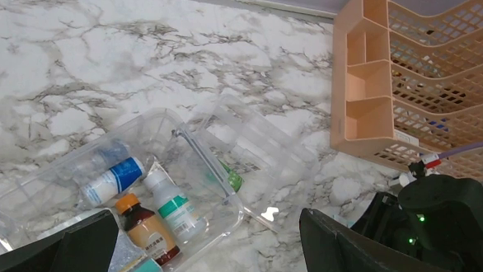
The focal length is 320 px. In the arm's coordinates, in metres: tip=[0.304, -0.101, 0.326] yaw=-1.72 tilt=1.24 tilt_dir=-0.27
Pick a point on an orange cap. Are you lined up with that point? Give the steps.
Orange cap: at (129, 200)
Spot straight below the gripper: (141, 262)
Offset right in the image ≈ -0.020 m
Offset up in the image ≈ 0.077 m
Image right, in the arm's axes = (cos(yaw), sin(yaw)) = (cos(-1.72), sin(-1.72)) = (-0.149, -0.989)
Image up, in the arm's axes = (-sin(yaw), cos(yaw)) = (0.989, -0.149)
Move = offset right * image right + offset up * image up = -0.020 * (-0.149, -0.989) + 0.077 * (0.989, -0.149) = (0.079, 0.008) m
Goal = tip + move = (0.304, -0.101) + (0.079, 0.008) = (0.383, -0.093) m
Length of the move = sqrt(0.079^2 + 0.008^2) = 0.079 m
Lined up (within 0.02 m)? 0.079 >= 0.02, so no
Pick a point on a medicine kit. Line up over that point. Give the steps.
Medicine kit: at (180, 173)
Spot straight below the gripper: (141, 262)
Offset right in the image ≈ 0.053 m
Offset up in the image ≈ 0.133 m
Image right, in the arm's axes = (cos(yaw), sin(yaw)) = (cos(-1.72), sin(-1.72)) = (-0.149, -0.989)
Image up, in the arm's axes = (-sin(yaw), cos(yaw)) = (0.989, -0.149)
Move = offset right * image right + offset up * image up = 0.053 * (-0.149, -0.989) + 0.133 * (0.989, -0.149) = (0.124, -0.072) m
Goal = tip + move = (0.304, -0.101) + (0.124, -0.072) = (0.428, -0.173) m
Length of the move = sqrt(0.124^2 + (-0.072)^2) = 0.143 m
Lined up already (within 0.02 m)? 0.143 >= 0.02, so no
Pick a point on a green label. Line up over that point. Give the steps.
Green label: at (171, 206)
Spot straight below the gripper: (141, 262)
Offset right in the image ≈ 0.034 m
Offset up in the image ≈ 0.072 m
Image right, in the arm's axes = (cos(yaw), sin(yaw)) = (cos(-1.72), sin(-1.72)) = (-0.149, -0.989)
Image up, in the arm's axes = (-sin(yaw), cos(yaw)) = (0.989, -0.149)
Move = offset right * image right + offset up * image up = 0.034 * (-0.149, -0.989) + 0.072 * (0.989, -0.149) = (0.066, -0.044) m
Goal = tip + move = (0.304, -0.101) + (0.066, -0.044) = (0.370, -0.145) m
Length of the move = sqrt(0.066^2 + (-0.044)^2) = 0.079 m
Lined up already (within 0.02 m)? 0.079 >= 0.02, so no
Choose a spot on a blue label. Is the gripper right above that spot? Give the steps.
Blue label: at (127, 171)
Spot straight below the gripper: (141, 262)
Offset right in the image ≈ -0.025 m
Offset up in the image ≈ 0.115 m
Image right, in the arm's axes = (cos(yaw), sin(yaw)) = (cos(-1.72), sin(-1.72)) = (-0.149, -0.989)
Image up, in the arm's axes = (-sin(yaw), cos(yaw)) = (0.989, -0.149)
Move = offset right * image right + offset up * image up = -0.025 * (-0.149, -0.989) + 0.115 * (0.989, -0.149) = (0.117, 0.008) m
Goal = tip + move = (0.304, -0.101) + (0.117, 0.008) = (0.421, -0.093) m
Length of the move = sqrt(0.117^2 + 0.008^2) = 0.117 m
Lined up (within 0.02 m)? 0.117 >= 0.02, so no
